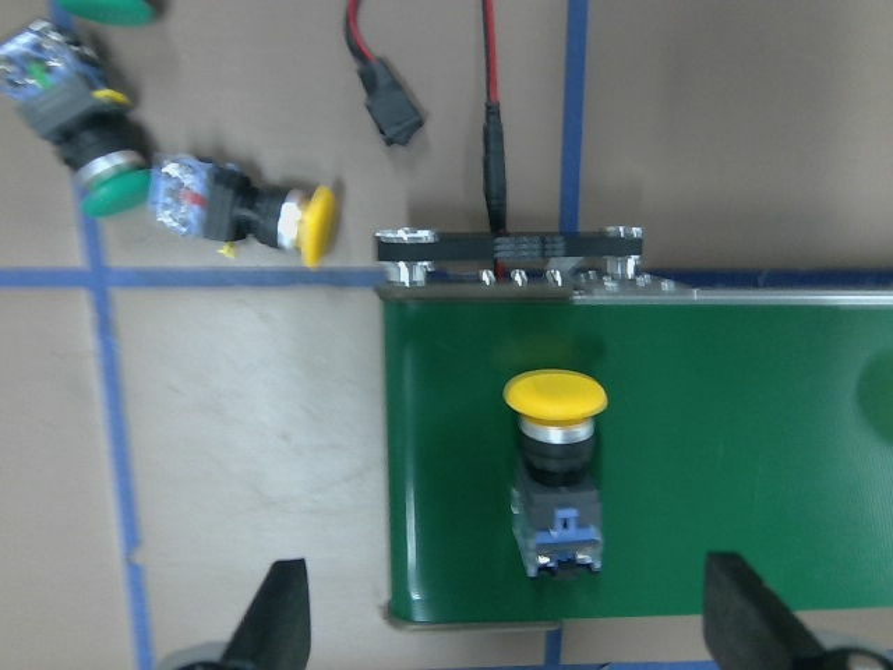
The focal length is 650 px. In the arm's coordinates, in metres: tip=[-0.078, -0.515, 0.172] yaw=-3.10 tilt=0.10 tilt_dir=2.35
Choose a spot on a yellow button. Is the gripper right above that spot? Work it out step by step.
Yellow button: pixel (550, 397)
Going straight down, the gripper lands at: (462, 421)
Error right in the picture ≈ 0.035 m
Error up in the picture ≈ 0.014 m
Picture right, in the arm's axes = (cos(yaw), sin(yaw)) = (cos(-3.10), sin(-3.10)) = (-0.999, -0.042)
Picture up, in the arm's axes = (-sin(yaw), cos(yaw)) = (0.042, -0.999)
Move = error right × picture right + error up × picture up = 0.035 × (-0.999, -0.042) + 0.014 × (0.042, -0.999) = (-0.034, -0.015) m
Target = tip + move = (-0.078, -0.515) + (-0.034, -0.015) = (-0.112, -0.530) m
Distance to move = √((-0.034)² + (-0.015)²) = 0.037 m
Lined up (within 0.02 m)? 0.037 ≥ 0.02, so no
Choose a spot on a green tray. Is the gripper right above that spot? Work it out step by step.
Green tray: pixel (745, 426)
Going straight down, the gripper lands at: (462, 421)
Error right in the picture ≈ 0.127 m
Error up in the picture ≈ -0.008 m
Picture right, in the arm's axes = (cos(yaw), sin(yaw)) = (cos(-3.10), sin(-3.10)) = (-0.999, -0.042)
Picture up, in the arm's axes = (-sin(yaw), cos(yaw)) = (0.042, -0.999)
Move = error right × picture right + error up × picture up = 0.127 × (-0.999, -0.042) + (-0.008) × (0.042, -0.999) = (-0.127, 0.003) m
Target = tip + move = (-0.078, -0.515) + (-0.127, 0.003) = (-0.205, -0.512) m
Distance to move = √((-0.127)² + 0.003²) = 0.127 m
Lined up (within 0.02 m)? 0.127 ≥ 0.02, so no
